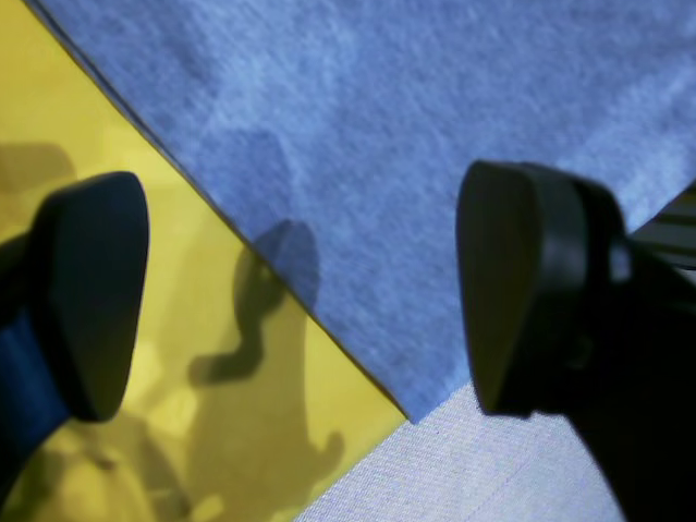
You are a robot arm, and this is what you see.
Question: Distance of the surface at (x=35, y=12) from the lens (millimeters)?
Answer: approximately 155 mm

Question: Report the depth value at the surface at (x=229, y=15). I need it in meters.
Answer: approximately 0.177 m

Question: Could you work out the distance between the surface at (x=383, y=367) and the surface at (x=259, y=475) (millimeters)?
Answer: approximately 58 mm

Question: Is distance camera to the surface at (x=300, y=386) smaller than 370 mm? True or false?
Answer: true

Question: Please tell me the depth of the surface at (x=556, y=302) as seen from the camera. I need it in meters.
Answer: approximately 0.073 m

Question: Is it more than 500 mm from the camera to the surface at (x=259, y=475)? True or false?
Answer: false

